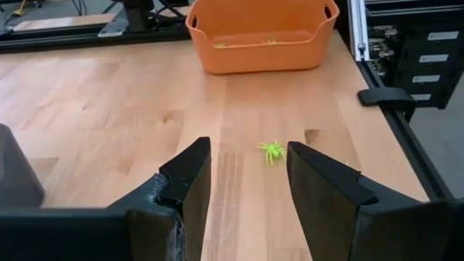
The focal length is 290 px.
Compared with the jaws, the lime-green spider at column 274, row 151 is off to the right.
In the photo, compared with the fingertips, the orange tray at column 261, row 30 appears higher.
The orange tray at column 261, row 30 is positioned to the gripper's right.
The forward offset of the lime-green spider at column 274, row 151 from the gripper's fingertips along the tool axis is 16.9 cm.
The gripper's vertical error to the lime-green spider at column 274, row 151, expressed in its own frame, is 9.2 cm down.
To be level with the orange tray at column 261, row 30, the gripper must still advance 41.7 cm.
